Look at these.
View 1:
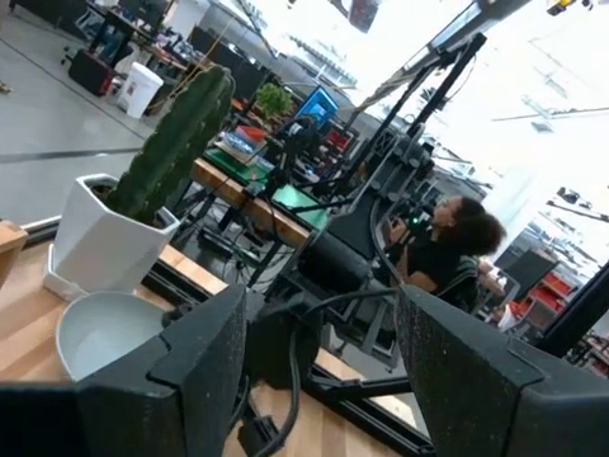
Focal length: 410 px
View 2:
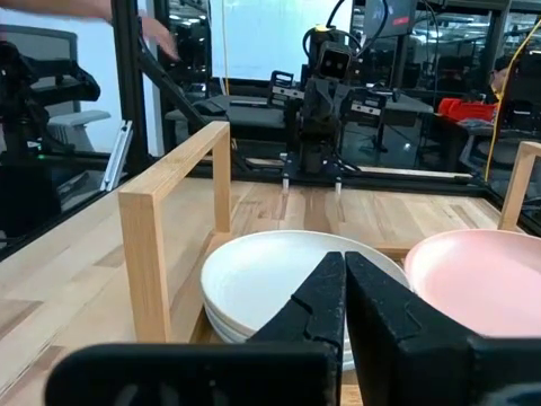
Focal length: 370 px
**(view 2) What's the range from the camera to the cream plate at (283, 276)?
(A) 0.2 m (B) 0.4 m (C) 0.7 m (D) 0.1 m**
(B) 0.4 m

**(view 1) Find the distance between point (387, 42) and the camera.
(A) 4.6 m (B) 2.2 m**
(A) 4.6 m

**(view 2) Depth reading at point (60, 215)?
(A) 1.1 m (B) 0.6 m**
(B) 0.6 m

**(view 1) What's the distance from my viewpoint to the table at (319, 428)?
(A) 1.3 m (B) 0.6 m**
(B) 0.6 m

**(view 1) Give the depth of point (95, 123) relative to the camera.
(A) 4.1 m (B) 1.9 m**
(A) 4.1 m

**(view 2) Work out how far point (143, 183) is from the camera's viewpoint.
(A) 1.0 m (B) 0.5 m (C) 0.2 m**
(C) 0.2 m

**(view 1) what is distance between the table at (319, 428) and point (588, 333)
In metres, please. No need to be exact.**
0.4 m

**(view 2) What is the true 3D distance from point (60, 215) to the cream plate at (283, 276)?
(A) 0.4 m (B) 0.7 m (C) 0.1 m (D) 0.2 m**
(A) 0.4 m

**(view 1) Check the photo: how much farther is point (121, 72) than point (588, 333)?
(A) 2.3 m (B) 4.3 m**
(B) 4.3 m

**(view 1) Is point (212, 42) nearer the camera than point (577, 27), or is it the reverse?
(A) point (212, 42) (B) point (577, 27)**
(B) point (577, 27)

